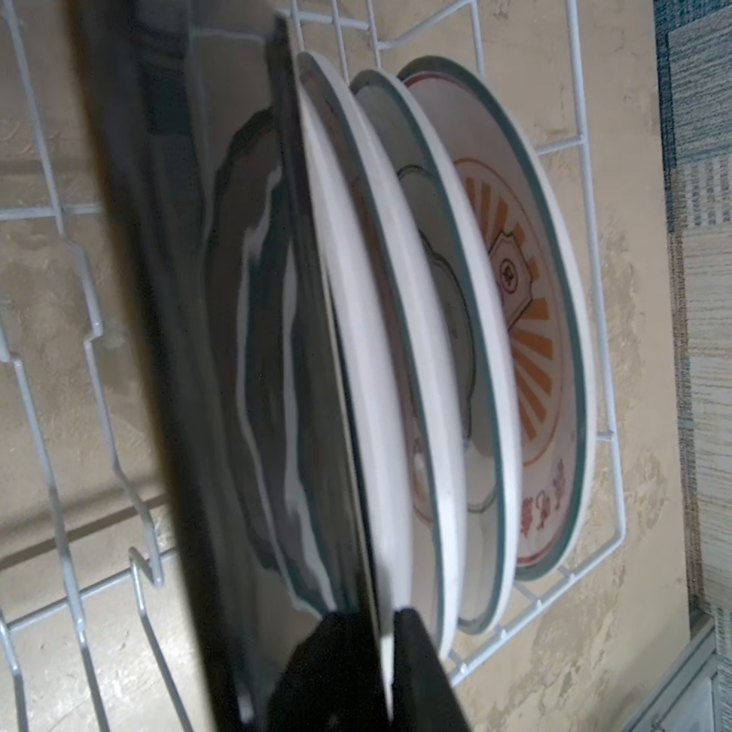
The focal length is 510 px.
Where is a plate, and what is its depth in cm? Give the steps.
Pixel: (534, 209)
Endpoints: (465, 67), (575, 540)
Apparent size = √((575 − 465)² + (540 − 67)²) = 486 px
True size ≈ 12.8 cm
Depth = focal length × true size ÷ apparent size = 510 × 12.8 ÷ 486 = 13.4 cm
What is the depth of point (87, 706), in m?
0.236
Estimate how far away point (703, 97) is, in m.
0.524
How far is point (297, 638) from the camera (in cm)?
7.3
